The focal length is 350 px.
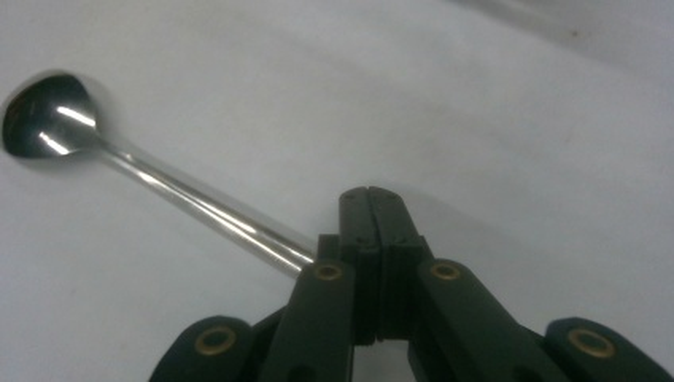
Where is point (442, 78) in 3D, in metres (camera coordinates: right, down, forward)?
(0.040, -0.042, 0.128)

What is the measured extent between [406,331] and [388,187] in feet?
0.185

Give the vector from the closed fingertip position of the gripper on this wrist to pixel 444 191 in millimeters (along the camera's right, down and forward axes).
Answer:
(28, -8, 5)

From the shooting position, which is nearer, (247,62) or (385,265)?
(385,265)

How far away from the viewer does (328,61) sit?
0.134 metres

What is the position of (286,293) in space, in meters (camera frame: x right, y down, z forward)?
(-0.016, 0.033, 0.112)

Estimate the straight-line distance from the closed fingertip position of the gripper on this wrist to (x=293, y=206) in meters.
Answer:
0.025

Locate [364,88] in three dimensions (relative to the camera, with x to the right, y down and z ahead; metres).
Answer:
(0.011, -0.039, 0.130)

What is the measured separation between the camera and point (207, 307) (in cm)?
11.3

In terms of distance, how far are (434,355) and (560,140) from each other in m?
0.095

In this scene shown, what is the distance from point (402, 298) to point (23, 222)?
14.0 cm

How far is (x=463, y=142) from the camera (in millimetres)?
121

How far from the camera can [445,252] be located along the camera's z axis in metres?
0.112

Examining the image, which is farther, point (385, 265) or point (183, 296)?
point (183, 296)

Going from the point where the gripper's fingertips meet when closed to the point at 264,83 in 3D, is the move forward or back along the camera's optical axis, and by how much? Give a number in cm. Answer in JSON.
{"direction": "forward", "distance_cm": 2.1}

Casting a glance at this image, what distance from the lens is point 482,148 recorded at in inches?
4.73

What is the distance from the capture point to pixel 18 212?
127 millimetres

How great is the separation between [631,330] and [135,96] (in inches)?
7.42

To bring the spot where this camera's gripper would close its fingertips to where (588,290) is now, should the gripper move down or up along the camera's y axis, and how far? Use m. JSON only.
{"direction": "down", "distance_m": 0.022}

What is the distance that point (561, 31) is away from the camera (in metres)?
0.129

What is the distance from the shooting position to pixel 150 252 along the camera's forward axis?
119 millimetres

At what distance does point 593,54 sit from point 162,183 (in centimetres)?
16.5

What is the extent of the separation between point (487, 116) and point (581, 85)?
0.036 meters

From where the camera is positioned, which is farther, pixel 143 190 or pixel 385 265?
pixel 143 190

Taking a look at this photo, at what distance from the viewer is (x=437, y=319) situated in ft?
0.190
